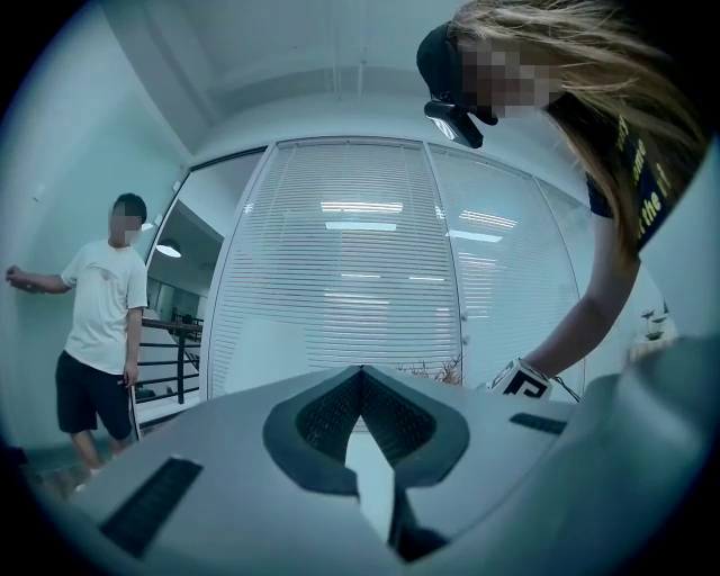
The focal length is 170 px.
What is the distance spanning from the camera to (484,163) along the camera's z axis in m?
0.963

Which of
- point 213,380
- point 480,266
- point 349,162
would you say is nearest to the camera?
point 213,380

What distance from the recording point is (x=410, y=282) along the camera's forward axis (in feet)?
2.266

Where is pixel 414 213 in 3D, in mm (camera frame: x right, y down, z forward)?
(273, -364, 795)

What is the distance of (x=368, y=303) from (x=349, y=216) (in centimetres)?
42.6

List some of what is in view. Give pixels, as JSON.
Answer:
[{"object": "bystander", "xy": [102, 304]}]

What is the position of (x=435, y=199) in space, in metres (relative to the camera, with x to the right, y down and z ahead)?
(0.414, -0.470, 0.827)

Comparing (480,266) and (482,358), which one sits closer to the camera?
(482,358)

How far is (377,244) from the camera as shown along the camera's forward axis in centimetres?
73.9

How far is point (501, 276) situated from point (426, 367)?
585 mm

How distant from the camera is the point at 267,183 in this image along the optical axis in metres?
0.843

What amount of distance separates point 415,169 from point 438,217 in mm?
388

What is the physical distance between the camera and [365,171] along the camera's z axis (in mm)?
878

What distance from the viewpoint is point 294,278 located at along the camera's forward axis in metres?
0.688

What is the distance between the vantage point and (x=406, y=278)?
27.40 inches

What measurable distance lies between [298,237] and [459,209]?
0.854 metres

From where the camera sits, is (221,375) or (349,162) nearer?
(221,375)

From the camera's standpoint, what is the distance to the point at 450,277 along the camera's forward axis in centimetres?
69.9
